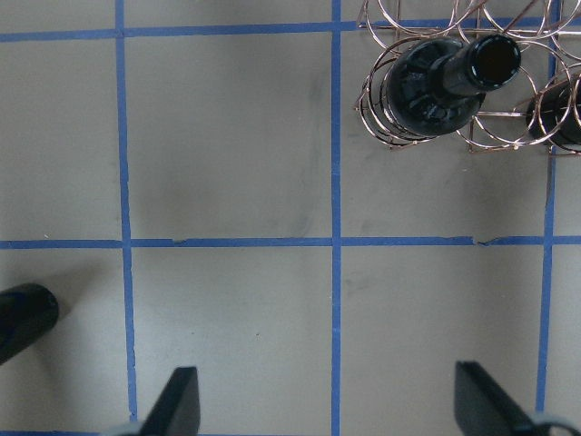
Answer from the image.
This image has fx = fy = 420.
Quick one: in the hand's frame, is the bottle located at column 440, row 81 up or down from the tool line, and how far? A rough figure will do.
up: 0.14 m

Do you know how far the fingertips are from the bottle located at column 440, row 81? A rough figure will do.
0.20 m

